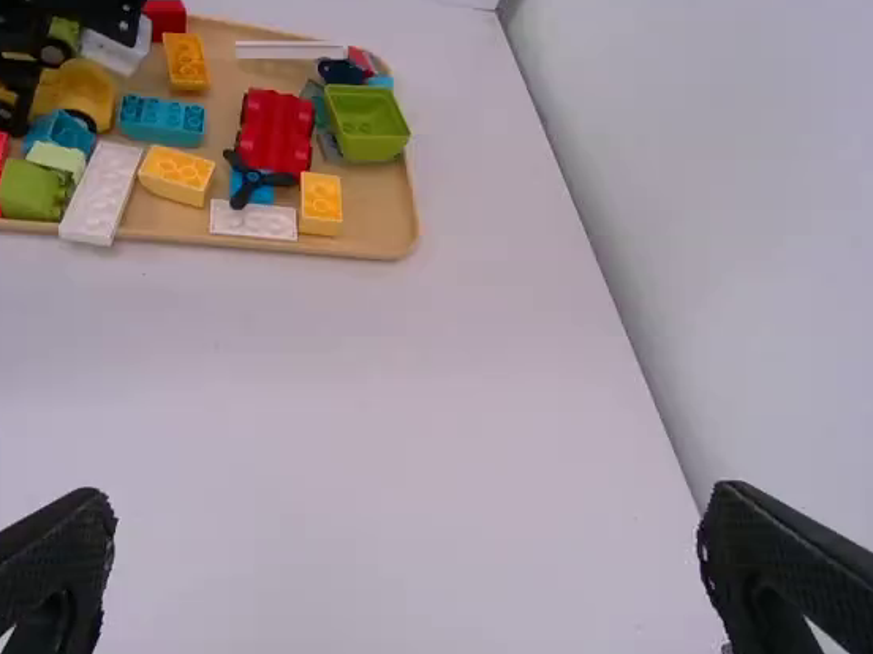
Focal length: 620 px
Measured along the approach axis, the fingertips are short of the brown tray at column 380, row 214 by 44 cm.
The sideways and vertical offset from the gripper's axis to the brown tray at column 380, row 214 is 3 cm left and 10 cm down.
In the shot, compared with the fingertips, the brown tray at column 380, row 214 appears higher.
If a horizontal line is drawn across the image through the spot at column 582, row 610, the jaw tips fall above it.
